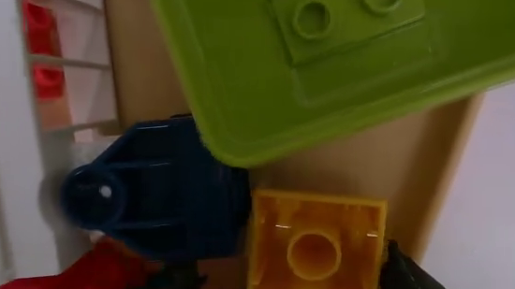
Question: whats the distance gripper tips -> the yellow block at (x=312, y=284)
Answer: 9 millimeters

